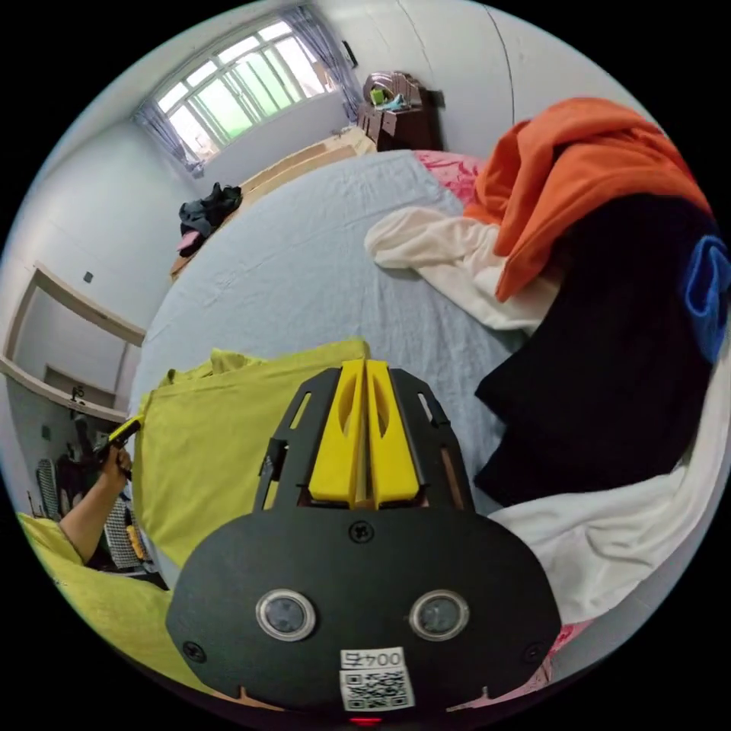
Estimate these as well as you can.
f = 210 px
Prompt: Estimate depth: the spot at (285,358).
Response: Roughly 358 mm from the viewpoint.

Prompt: Checking: how far is the spot at (227,276) from my camera right now?
Response: Close to 561 mm.

Prompt: camera to the spot at (259,253) distance pls
Response: The camera is 541 mm from the spot at (259,253).

Prompt: Find out if the spot at (225,268) is farther than 400 mm from the camera
Write 1 for yes and 0 for no.
Response: 1

